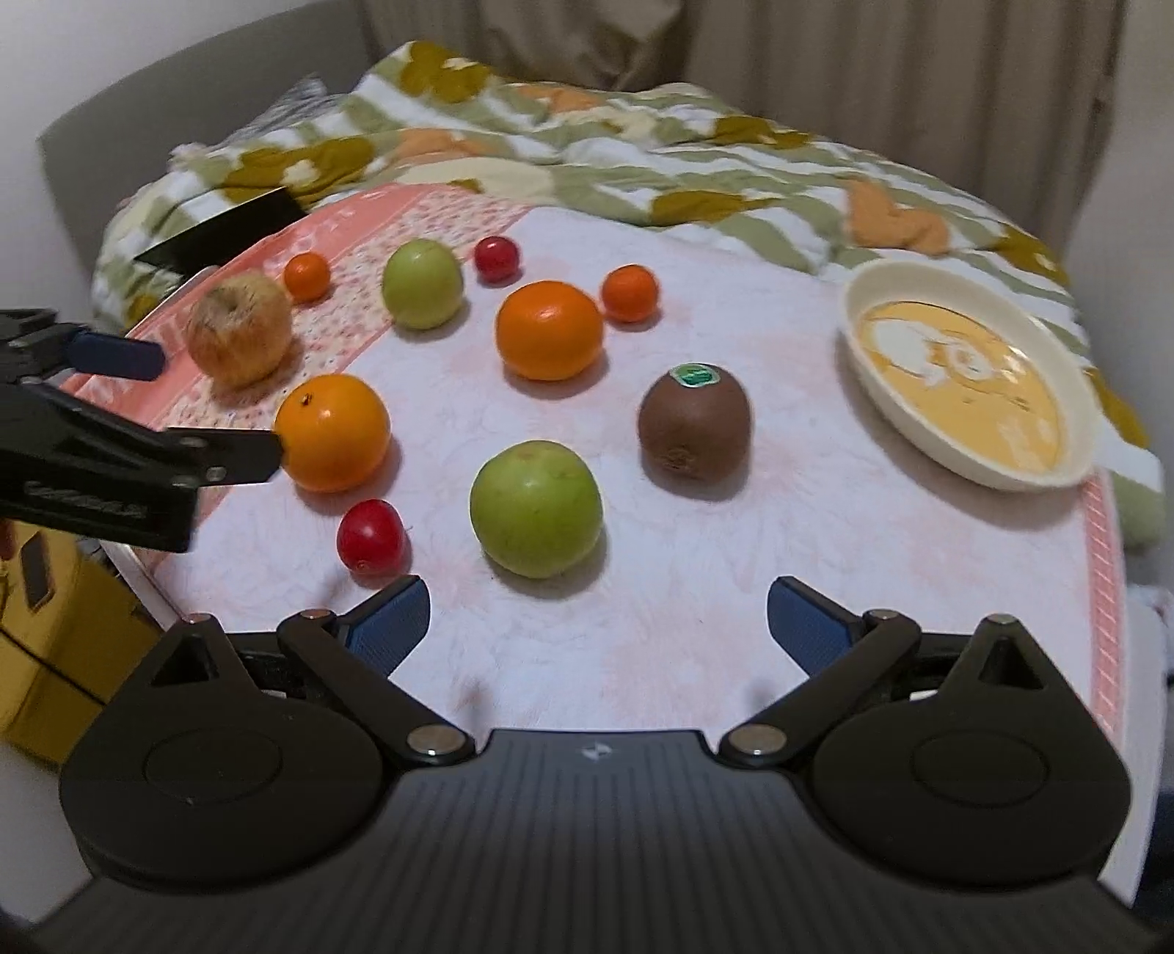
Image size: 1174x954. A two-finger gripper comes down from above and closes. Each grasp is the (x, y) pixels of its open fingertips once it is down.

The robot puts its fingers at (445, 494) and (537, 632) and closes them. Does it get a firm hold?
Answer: No

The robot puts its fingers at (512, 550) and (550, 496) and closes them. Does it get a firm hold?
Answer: No

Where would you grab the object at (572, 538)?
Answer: [[450, 542], [625, 511]]

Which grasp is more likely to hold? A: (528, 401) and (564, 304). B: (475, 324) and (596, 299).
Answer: A

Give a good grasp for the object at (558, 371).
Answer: [[483, 358], [613, 332]]

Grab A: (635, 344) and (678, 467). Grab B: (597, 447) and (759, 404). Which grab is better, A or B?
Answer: B

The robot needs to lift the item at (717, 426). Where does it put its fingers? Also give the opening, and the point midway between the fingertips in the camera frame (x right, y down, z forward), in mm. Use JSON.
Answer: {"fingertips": [[615, 426], [767, 458]], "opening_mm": 74, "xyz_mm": [45, -6, 255]}

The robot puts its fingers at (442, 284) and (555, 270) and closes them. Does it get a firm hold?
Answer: No

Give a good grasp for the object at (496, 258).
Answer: [[466, 269], [533, 269]]

